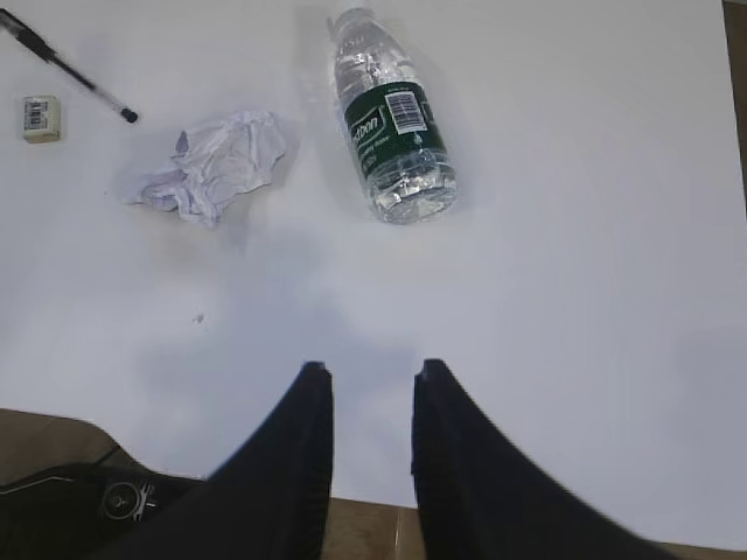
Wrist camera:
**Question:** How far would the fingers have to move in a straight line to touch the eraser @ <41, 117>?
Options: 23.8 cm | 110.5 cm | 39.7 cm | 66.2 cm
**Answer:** 39.7 cm

